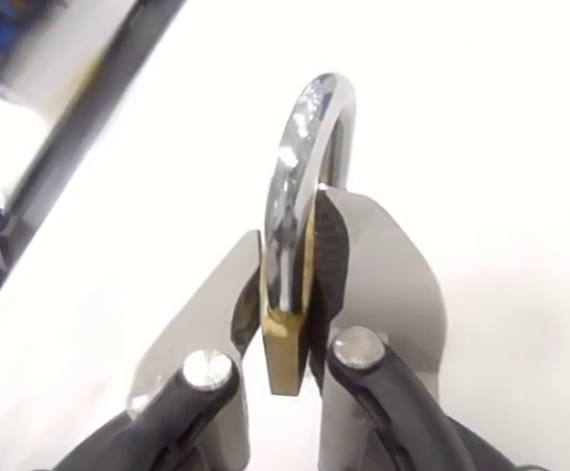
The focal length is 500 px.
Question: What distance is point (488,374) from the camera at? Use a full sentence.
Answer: The depth of point (488,374) is 14.3 cm.

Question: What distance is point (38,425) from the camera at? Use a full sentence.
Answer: The depth of point (38,425) is 31.0 cm.

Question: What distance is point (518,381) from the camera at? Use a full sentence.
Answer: The depth of point (518,381) is 13.6 cm.

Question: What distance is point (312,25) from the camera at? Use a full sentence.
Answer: The depth of point (312,25) is 30.3 cm.

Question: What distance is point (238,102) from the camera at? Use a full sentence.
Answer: The depth of point (238,102) is 32.0 cm.

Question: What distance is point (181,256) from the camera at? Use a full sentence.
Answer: The depth of point (181,256) is 28.5 cm.

